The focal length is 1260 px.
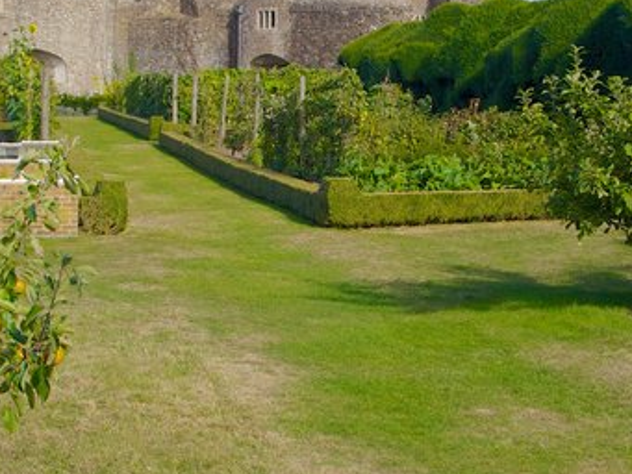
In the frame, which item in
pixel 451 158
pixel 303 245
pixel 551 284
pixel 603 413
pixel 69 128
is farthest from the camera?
pixel 69 128

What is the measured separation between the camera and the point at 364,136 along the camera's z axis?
59.9 feet

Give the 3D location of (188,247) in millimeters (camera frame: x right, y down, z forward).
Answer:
(-1432, 110, 14315)

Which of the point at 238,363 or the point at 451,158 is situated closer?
the point at 238,363

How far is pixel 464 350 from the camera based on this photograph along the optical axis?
889 centimetres

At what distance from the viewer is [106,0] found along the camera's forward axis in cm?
5291

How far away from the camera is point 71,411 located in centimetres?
731

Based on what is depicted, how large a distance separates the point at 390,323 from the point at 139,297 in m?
2.45

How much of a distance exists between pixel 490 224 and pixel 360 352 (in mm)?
8029

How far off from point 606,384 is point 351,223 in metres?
8.36

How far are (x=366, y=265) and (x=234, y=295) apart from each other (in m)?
2.16

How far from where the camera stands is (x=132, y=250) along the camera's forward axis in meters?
13.9

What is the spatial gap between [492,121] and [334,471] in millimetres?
14450

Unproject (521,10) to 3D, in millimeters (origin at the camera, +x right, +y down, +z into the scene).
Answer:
(5147, -5675, 31208)

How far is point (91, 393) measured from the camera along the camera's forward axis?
25.3ft

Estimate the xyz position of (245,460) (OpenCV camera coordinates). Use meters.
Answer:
(-0.35, 1.12, 6.43)

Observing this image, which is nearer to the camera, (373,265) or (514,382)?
(514,382)

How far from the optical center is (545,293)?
440 inches

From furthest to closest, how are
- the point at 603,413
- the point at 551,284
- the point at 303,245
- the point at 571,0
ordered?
the point at 571,0 > the point at 303,245 > the point at 551,284 > the point at 603,413

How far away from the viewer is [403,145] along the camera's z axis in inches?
735

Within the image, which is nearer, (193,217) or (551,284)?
(551,284)

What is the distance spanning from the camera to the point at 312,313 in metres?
10.3

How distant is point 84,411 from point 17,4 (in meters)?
46.9
